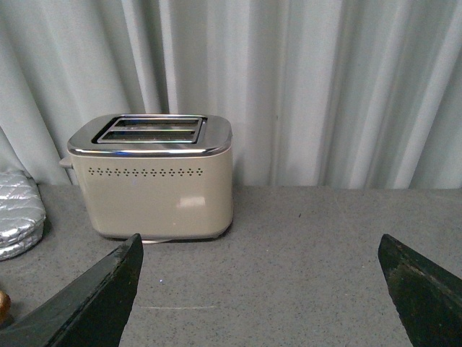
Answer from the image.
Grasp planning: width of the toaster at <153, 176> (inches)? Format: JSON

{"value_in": 9.3}

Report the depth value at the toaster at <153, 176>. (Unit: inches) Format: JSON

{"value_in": 16.5}

